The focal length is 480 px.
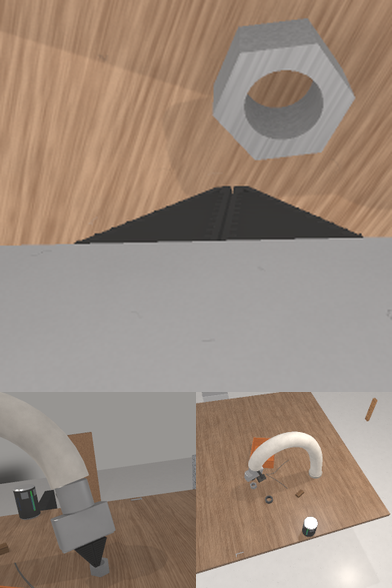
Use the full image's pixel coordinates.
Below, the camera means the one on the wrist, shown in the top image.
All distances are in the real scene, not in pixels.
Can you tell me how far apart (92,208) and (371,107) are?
117 millimetres

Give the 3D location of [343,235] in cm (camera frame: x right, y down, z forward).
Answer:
(3.2, 0.9, 10.0)

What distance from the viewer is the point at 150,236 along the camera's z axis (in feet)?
0.356

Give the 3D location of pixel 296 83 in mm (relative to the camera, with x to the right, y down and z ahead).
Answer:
(35, -39, 160)

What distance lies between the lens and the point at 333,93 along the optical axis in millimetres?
139

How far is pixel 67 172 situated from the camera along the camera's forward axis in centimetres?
19.1

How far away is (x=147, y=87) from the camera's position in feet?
0.539

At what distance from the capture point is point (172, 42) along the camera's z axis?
153 mm

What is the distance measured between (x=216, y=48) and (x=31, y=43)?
0.058 metres

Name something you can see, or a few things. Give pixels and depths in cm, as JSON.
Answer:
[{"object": "nut", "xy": [288, 121], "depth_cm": 15.8}]

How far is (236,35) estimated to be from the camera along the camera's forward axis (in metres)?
0.145

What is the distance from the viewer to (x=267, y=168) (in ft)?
0.606

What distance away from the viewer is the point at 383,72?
155 millimetres
